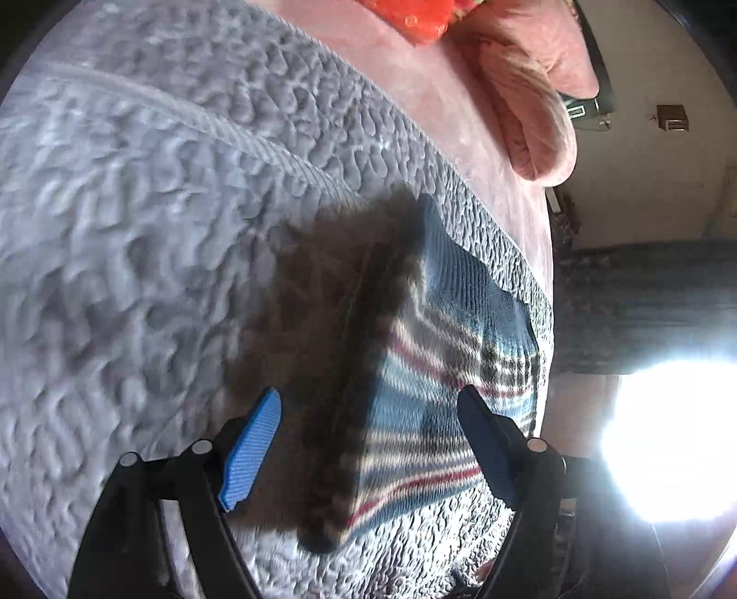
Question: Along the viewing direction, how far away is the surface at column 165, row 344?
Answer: 0.123 m

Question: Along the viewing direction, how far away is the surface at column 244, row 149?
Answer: 0.150 m

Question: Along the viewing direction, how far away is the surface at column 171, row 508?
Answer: 0.110 m

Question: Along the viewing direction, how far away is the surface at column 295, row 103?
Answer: 0.173 m

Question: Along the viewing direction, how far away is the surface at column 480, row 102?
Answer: 0.475 m

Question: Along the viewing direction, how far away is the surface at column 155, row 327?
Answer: 0.119 m

